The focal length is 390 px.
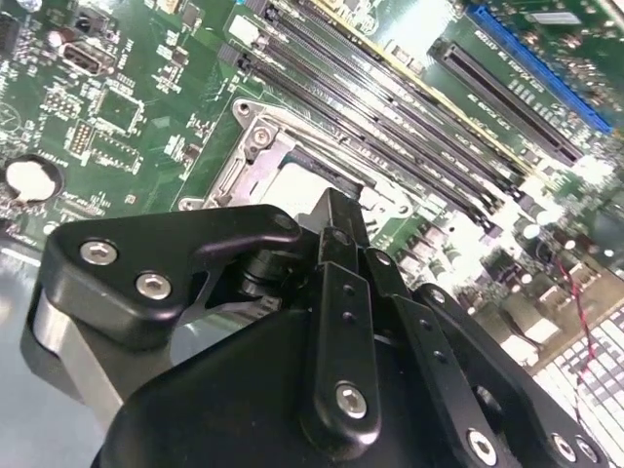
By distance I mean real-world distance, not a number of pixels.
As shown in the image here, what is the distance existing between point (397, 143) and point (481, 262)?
95mm

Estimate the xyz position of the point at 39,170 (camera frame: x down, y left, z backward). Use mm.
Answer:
(-28, 124, -174)

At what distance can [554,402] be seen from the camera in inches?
3.51

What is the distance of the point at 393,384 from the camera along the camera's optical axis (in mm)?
80

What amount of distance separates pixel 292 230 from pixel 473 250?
0.150m

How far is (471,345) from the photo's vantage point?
101mm

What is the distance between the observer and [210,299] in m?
0.103

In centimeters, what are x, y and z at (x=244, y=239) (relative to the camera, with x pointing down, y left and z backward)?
(0.2, 1.7, -9.7)

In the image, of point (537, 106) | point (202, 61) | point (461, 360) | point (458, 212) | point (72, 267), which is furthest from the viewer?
point (458, 212)

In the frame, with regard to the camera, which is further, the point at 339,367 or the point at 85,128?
the point at 85,128

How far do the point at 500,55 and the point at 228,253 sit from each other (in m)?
0.154

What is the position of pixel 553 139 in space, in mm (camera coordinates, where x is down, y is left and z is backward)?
(-44, -115, -182)

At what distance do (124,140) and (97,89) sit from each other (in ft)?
0.078

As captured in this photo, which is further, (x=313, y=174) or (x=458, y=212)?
(x=458, y=212)

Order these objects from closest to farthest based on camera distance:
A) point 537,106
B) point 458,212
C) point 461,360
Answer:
point 461,360 → point 537,106 → point 458,212

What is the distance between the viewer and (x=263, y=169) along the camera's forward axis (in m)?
0.181

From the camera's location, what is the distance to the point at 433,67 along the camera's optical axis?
0.171 metres

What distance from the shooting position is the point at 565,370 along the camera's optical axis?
0.694 ft

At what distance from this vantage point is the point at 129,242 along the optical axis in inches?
3.03

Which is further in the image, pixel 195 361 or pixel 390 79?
pixel 390 79

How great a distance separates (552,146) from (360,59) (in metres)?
0.102

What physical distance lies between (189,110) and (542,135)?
16.4 cm

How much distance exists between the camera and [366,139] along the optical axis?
0.183 m
